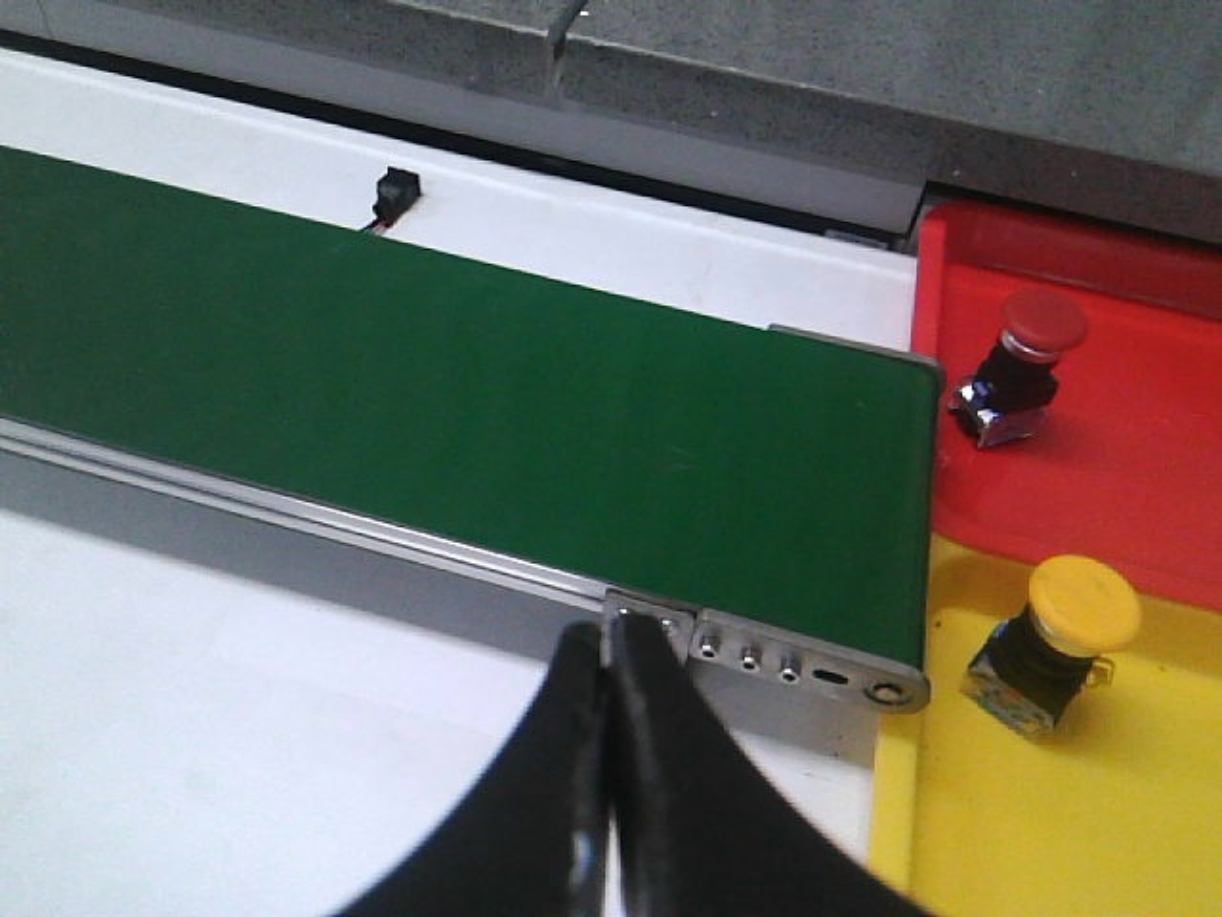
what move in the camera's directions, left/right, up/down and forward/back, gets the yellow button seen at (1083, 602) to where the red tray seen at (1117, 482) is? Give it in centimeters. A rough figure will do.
right by 9; up by 4; forward by 14

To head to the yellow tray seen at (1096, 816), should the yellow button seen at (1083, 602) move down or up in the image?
down

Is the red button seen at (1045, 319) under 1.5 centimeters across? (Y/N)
N

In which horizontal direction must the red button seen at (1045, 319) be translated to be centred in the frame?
left

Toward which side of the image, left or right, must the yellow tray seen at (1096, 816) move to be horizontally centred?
left

